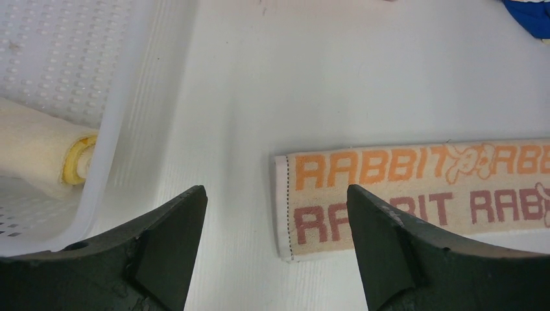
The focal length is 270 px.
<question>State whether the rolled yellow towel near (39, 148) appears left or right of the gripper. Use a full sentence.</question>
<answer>With respect to the fingers, the rolled yellow towel near (39, 148) is located on the left.</answer>
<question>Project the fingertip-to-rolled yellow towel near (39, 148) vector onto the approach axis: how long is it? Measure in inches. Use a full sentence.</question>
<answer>Measured along the approach axis, the fingertips are short of the rolled yellow towel near (39, 148) by 2.7in.</answer>
